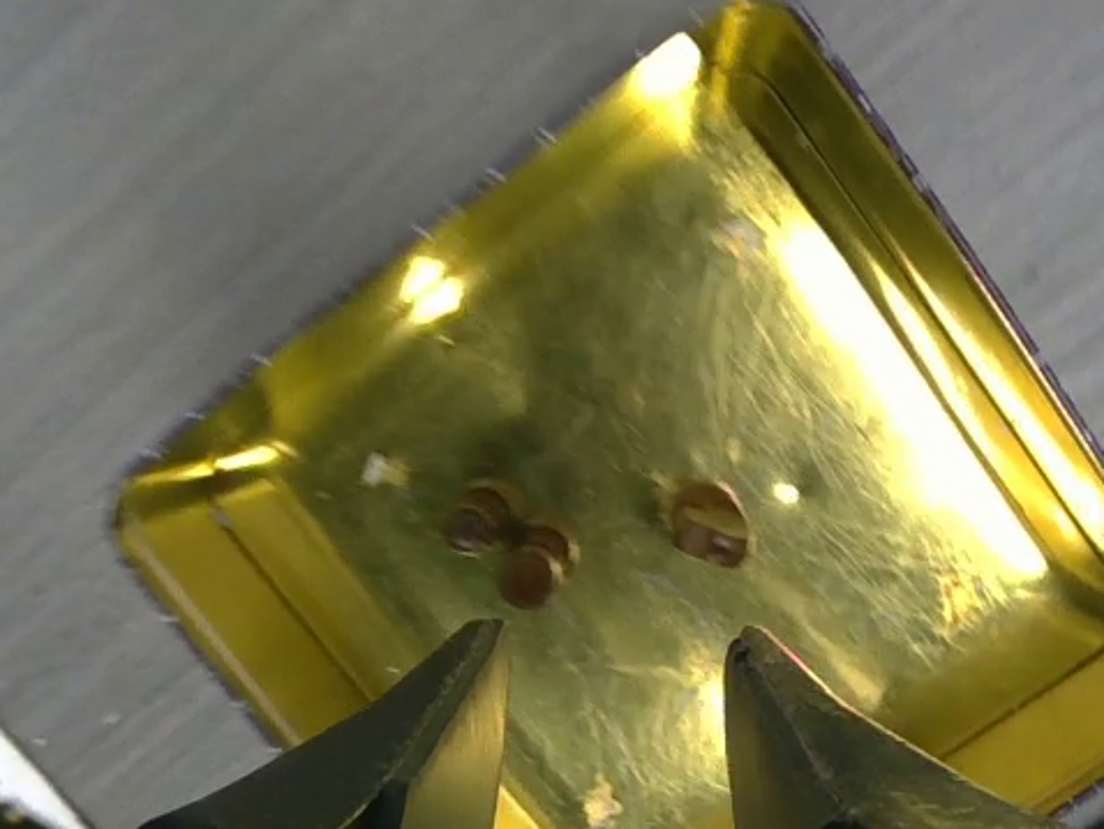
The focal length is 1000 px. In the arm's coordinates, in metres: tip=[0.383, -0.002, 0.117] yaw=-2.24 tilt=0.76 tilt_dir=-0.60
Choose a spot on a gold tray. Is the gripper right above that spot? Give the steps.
Gold tray: at (957, 421)
Spot straight below the gripper: (639, 551)
Error right in the image ≈ 0.076 m
Error up in the image ≈ 0.032 m
Image right, in the arm's axes = (cos(yaw), sin(yaw)) = (cos(-2.24), sin(-2.24)) = (-0.620, -0.784)
Image up, in the arm's axes = (-sin(yaw), cos(yaw)) = (0.784, -0.620)
Move = error right × image right + error up × image up = 0.076 × (-0.620, -0.784) + 0.032 × (0.784, -0.620) = (-0.022, -0.079) m
Goal = tip + move = (0.383, -0.002) + (-0.022, -0.079) = (0.361, -0.081) m
Distance to move = √((-0.022)² + (-0.079)²) = 0.082 m
Lined up (within 0.02 m)? 0.082 ≥ 0.02, so no
